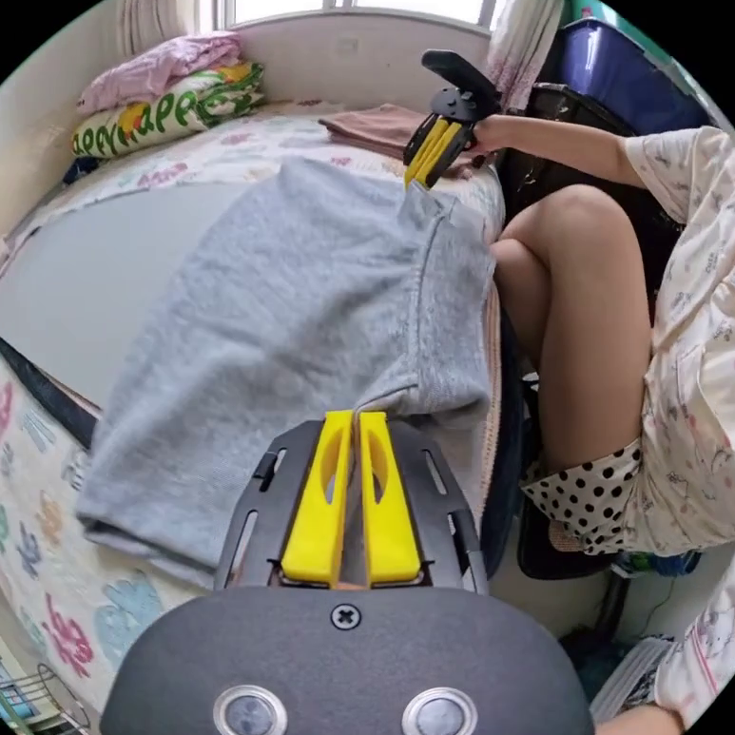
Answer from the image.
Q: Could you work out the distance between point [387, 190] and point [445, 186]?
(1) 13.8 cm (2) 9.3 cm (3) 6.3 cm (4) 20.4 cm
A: 4
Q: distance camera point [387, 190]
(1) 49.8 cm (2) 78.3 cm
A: 1
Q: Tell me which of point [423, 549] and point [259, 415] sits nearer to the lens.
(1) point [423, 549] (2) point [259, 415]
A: 1
